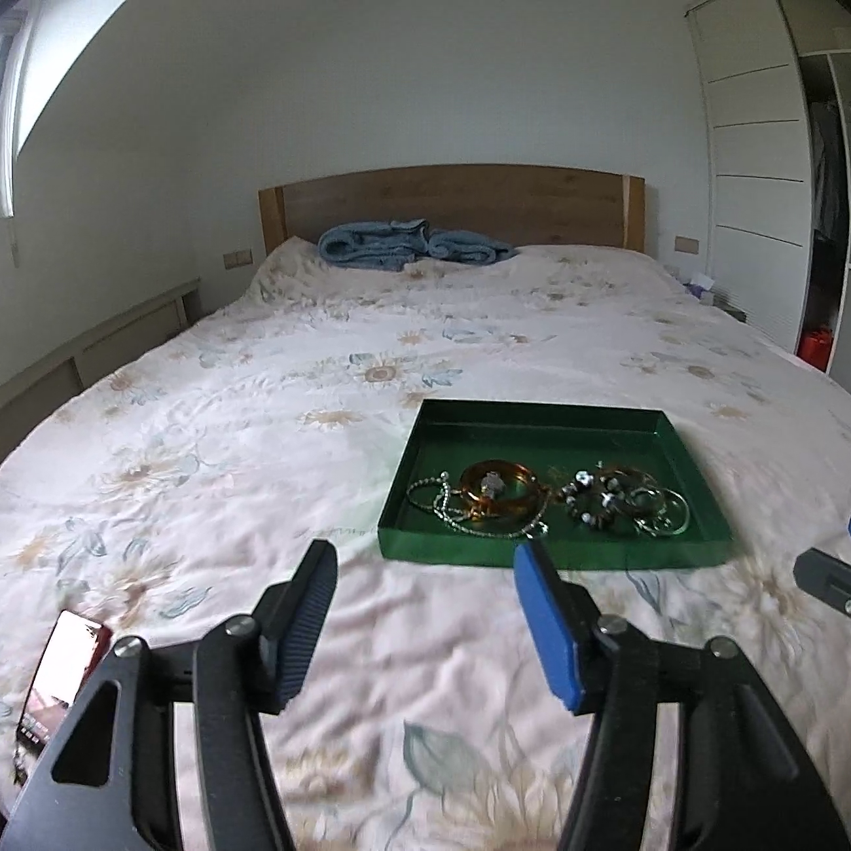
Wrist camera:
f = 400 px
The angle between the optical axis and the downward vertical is 60°.
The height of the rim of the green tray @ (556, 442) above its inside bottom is 2.6 cm.
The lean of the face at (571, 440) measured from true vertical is 87°.
